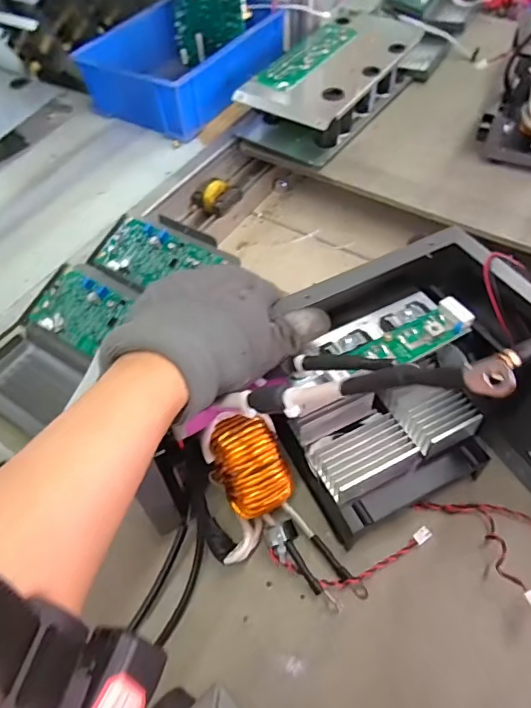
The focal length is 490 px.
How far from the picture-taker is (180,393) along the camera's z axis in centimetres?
24.2

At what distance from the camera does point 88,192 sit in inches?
25.76

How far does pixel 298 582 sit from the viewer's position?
0.364 m

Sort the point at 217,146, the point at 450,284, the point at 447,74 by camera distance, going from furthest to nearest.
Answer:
1. the point at 447,74
2. the point at 217,146
3. the point at 450,284

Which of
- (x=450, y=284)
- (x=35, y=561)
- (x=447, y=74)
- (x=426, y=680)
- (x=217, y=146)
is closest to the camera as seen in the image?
(x=35, y=561)

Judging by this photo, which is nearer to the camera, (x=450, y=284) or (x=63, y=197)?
(x=450, y=284)

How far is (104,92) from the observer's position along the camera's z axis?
2.349 ft

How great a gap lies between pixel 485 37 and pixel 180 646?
3.264ft

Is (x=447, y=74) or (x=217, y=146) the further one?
(x=447, y=74)

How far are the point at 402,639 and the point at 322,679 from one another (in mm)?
61

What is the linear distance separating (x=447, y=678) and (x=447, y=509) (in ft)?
0.369

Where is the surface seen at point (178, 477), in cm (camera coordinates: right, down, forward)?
(-6.8, 9.7, 38.0)

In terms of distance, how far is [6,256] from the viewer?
584 mm

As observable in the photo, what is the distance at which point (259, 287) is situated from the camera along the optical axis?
296mm

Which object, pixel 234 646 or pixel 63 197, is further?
pixel 63 197

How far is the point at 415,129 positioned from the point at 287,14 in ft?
1.003

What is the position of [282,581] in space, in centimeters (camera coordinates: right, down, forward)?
(1.2, 17.0, 36.6)

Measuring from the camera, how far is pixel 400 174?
0.656 meters

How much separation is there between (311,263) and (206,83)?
299mm

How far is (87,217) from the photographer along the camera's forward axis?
61.8cm

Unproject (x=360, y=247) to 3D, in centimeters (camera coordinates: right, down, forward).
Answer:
(13.2, -14.8, 67.7)

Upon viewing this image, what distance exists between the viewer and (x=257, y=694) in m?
0.325

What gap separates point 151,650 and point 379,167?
0.628m
